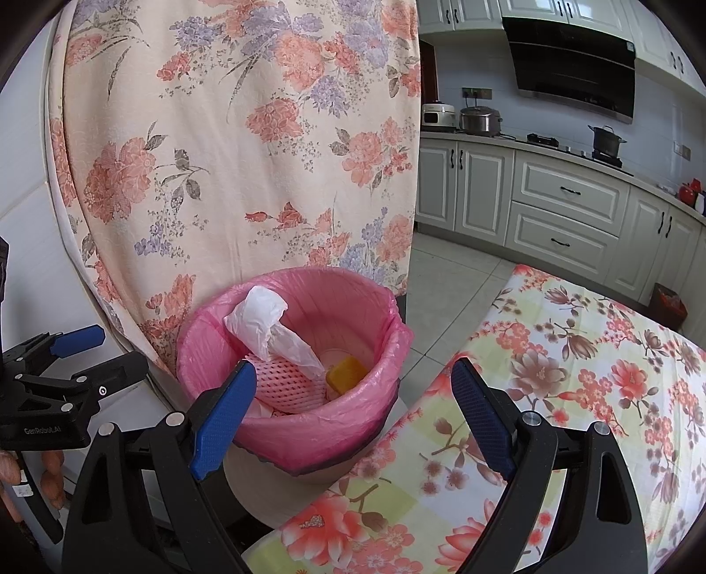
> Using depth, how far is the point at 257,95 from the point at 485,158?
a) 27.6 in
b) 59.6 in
b
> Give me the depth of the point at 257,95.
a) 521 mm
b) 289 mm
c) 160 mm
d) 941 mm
b
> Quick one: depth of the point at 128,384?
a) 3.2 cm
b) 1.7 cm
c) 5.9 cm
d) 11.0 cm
d
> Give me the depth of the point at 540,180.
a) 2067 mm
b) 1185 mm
b
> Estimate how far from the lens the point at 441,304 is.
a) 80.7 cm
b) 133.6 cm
b
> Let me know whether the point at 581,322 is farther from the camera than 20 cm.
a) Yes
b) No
a
